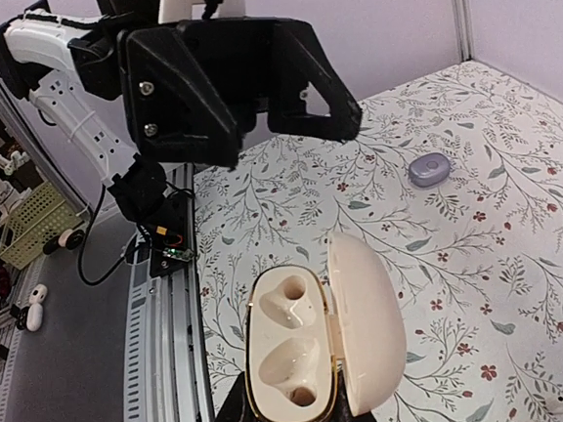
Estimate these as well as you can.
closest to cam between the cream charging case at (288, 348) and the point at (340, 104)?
cream charging case at (288, 348)
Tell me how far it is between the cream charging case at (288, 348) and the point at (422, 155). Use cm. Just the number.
43.2
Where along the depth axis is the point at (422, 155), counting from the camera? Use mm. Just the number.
446
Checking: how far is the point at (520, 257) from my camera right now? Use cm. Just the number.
30.7
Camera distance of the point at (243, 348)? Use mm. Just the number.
363
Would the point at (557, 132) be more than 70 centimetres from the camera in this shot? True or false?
false
